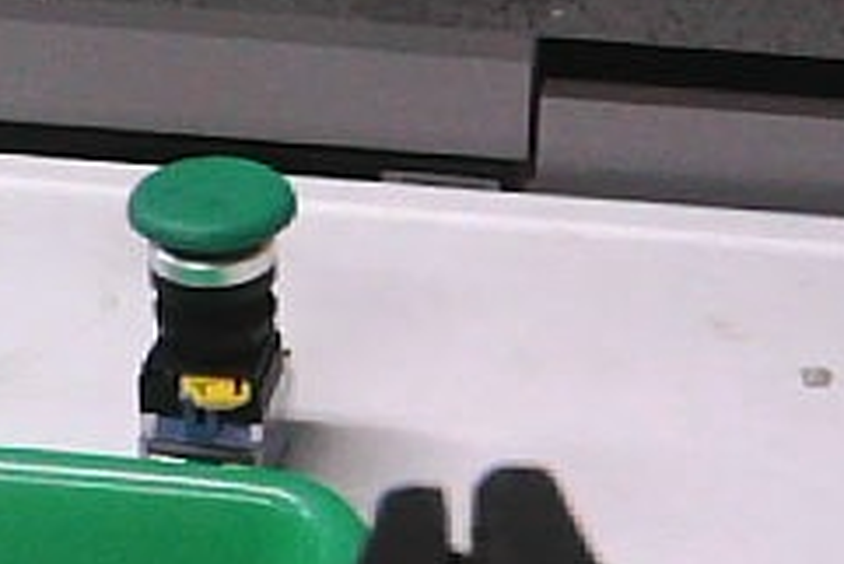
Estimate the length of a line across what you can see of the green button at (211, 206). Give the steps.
Actual size: about 3.6 cm
Edges: (130, 216), (290, 198)
Size in the image = sqrt((290 - 130)^2 + (216 - 198)^2) = 161 px
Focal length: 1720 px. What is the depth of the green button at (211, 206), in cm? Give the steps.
Depth = focal length * actual size / size in the image = 1720 * 3.6 / 161 = 38.5 cm
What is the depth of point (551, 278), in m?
0.51
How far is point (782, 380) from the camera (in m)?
0.47
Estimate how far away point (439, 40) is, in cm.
54.6
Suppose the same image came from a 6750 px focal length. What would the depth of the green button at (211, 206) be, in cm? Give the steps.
Depth = focal length * actual size / size in the image = 6750 * 3.6 / 161 = 150.9 cm
